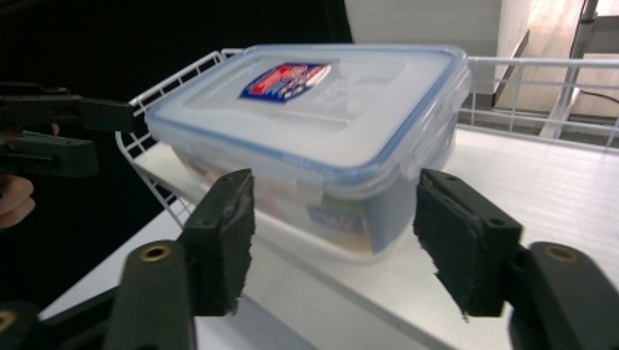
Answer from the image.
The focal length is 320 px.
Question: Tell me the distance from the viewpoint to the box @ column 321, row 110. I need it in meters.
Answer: ~0.167 m.

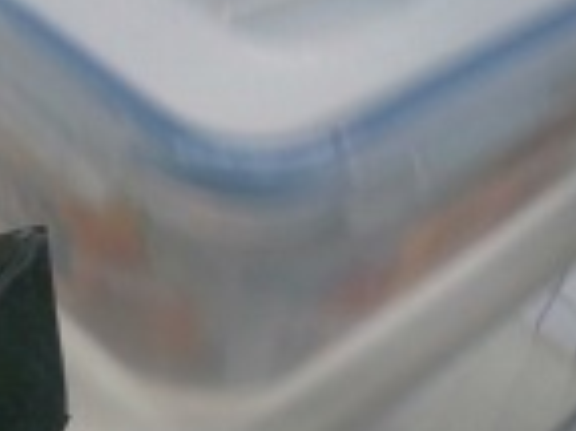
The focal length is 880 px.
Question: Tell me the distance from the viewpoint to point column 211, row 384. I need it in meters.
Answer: ~0.163 m.

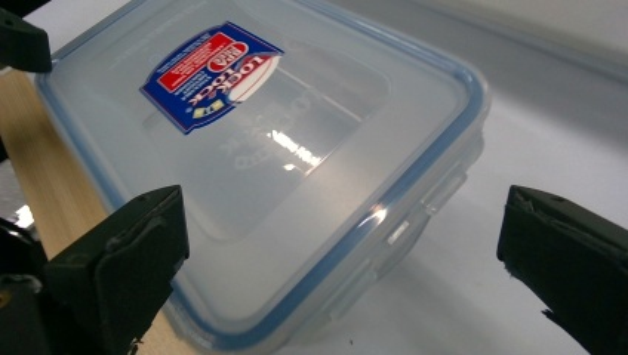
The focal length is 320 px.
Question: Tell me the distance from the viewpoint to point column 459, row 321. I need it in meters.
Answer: ~0.134 m.

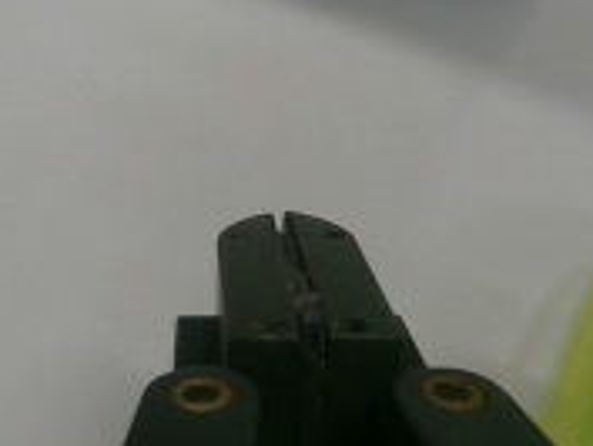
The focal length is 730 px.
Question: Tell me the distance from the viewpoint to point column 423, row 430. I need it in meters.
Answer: ~0.068 m.

